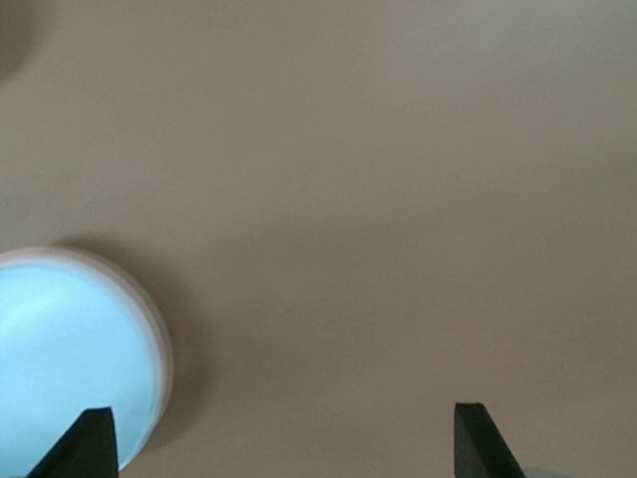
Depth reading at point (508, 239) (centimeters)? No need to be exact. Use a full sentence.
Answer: From the lens, point (508, 239) is about 47 centimetres away.
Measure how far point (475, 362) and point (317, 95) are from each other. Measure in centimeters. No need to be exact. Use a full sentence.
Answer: Between point (475, 362) and point (317, 95), the distance is 26 centimetres.
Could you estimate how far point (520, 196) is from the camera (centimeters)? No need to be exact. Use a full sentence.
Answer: Point (520, 196) appears at a camera distance of 46 centimetres.
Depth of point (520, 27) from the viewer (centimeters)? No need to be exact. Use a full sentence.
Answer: From where the picture was taken, point (520, 27) is about 44 centimetres away.
